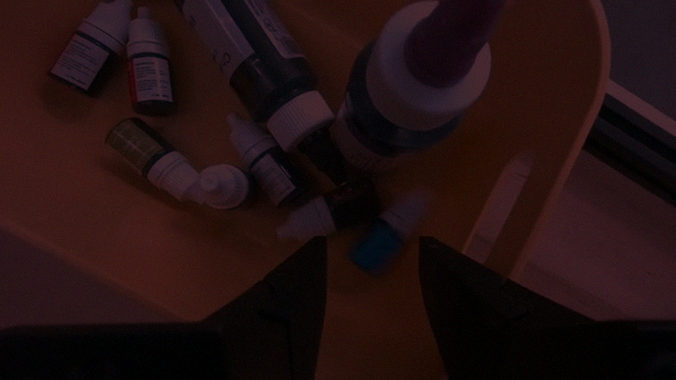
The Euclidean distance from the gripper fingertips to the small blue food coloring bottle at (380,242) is 4.4cm.
